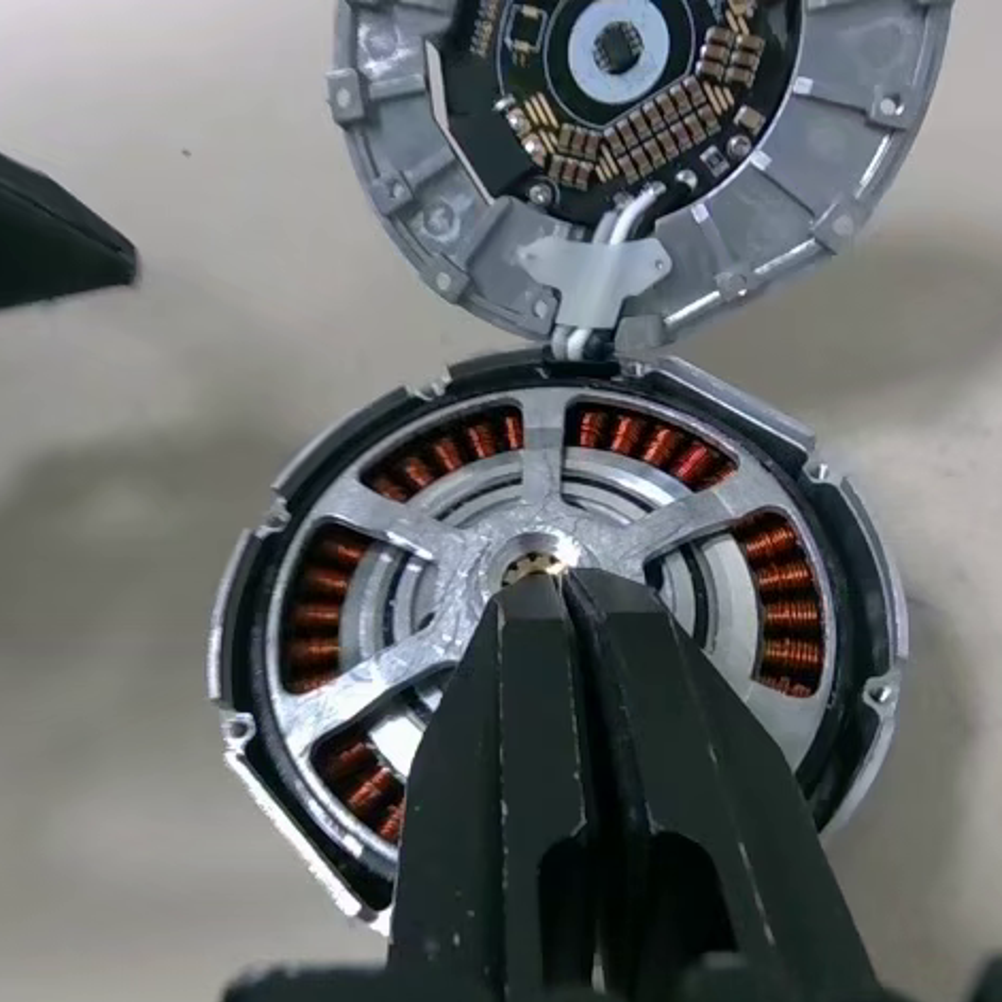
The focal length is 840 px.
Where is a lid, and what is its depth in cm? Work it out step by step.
Position in the image: (594, 171)
Edge pixels: (360, 178), (890, 178)
Size in the image = 890 - 360 = 530 px
Physical size: about 8.2 cm
Depth = focal length * physical size / size in the image = 840 * 8.2 / 530 = 13.0 cm
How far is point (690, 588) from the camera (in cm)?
11.1
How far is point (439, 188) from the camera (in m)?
0.138
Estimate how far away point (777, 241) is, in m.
0.130
